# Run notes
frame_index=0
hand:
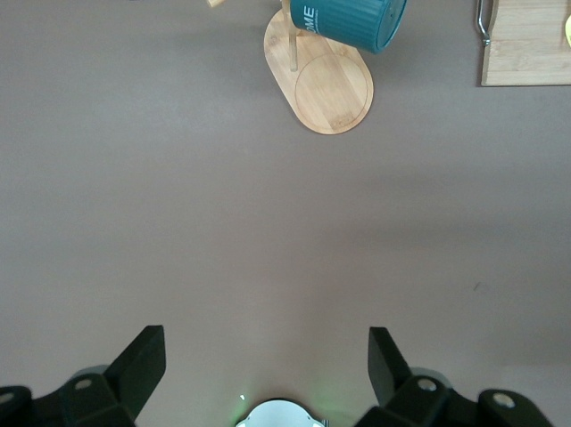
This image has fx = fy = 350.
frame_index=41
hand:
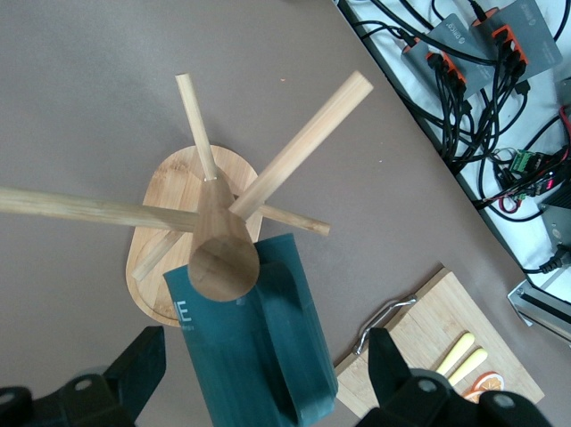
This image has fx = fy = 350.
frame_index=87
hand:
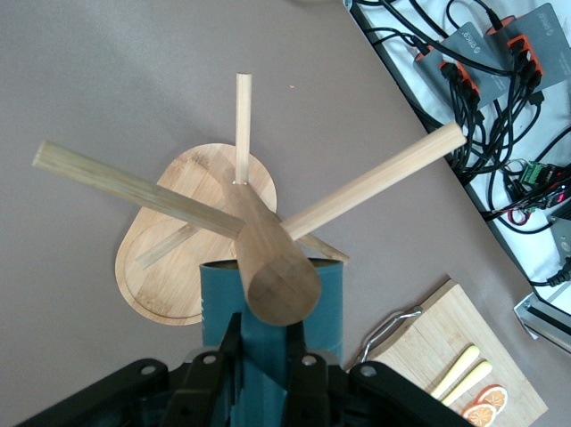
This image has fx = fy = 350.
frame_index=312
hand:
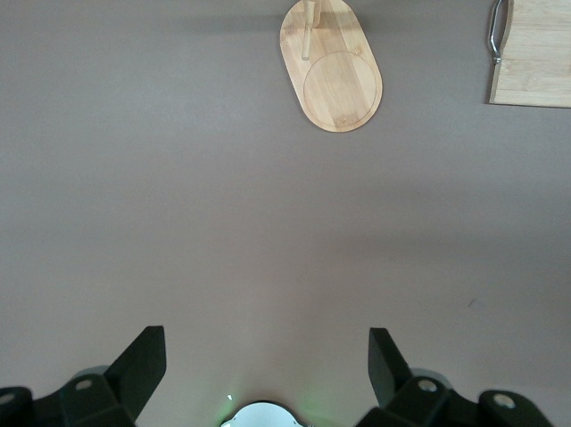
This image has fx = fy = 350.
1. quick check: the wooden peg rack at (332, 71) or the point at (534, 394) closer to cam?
the wooden peg rack at (332, 71)
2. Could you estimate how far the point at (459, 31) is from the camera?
around 0.549 m
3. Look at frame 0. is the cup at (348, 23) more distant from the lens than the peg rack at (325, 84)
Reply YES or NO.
NO
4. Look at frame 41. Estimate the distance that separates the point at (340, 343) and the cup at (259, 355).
around 0.356 m
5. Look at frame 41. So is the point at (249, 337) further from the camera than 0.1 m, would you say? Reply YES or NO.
YES
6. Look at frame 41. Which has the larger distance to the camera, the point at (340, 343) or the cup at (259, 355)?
the point at (340, 343)
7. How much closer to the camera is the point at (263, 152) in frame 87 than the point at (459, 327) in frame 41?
0.118 m
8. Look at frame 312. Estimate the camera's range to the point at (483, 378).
around 0.678 m
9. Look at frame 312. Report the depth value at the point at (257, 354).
around 0.692 m
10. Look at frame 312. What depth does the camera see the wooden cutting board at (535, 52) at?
around 0.537 m
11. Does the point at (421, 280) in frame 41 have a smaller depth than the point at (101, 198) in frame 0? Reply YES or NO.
YES
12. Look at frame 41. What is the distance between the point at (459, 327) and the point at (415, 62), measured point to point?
around 0.374 m
